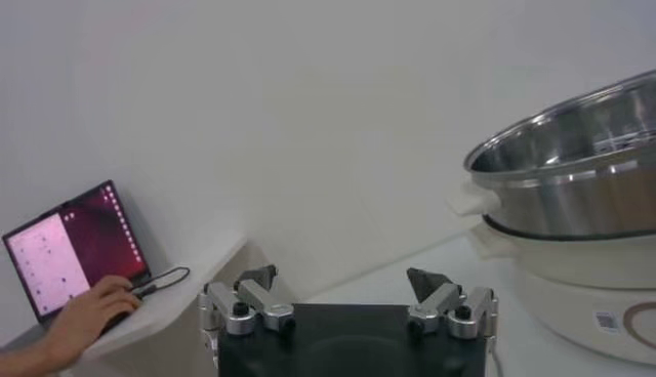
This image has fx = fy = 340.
Q: Check whether the handle at (473, 199) measures more than 9 centimeters from side to side.
(a) Yes (b) No
A: (b)
Q: Depth estimate for the handle at (473, 199), please.
(a) 38.1 centimeters (b) 4.6 centimeters (c) 9.2 centimeters (d) 18.8 centimeters
A: (a)
